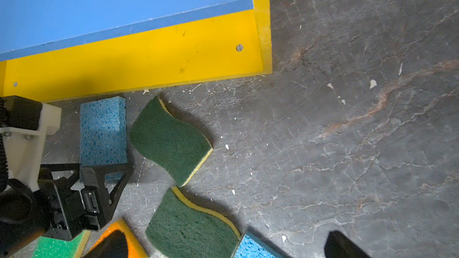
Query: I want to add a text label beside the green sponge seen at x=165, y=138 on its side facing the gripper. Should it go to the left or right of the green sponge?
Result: Right
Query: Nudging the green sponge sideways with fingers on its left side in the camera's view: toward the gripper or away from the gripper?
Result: Toward the gripper
